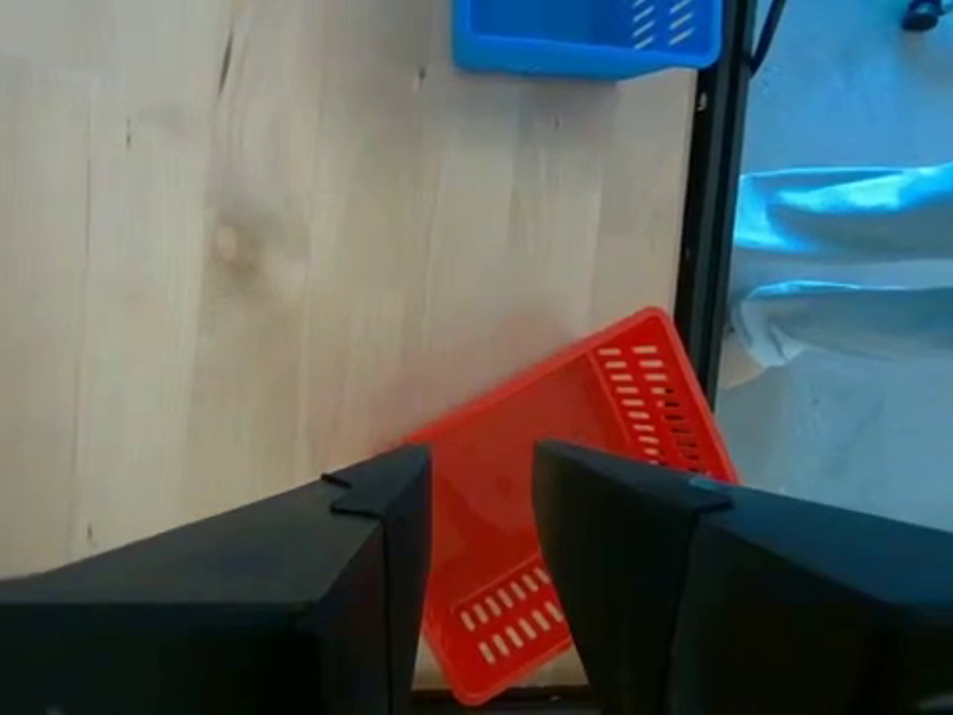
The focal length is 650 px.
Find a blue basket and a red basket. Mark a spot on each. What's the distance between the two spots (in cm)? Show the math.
Blue basket: pixel (634, 32), depth ≈ 30.5 cm
Red basket: pixel (606, 398), depth ≈ 32.7 cm
Difference in the image plane ≈ 17.6 cm
Depth difference = 32.7 − 30.5 = 2.2 cm
Total distance = √(difference in the image plane² + depth difference²) = √(17.6² + 2.2²) = 17.7 cm
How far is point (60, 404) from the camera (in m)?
0.271
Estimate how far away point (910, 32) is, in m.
1.248
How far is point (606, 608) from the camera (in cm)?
7.9
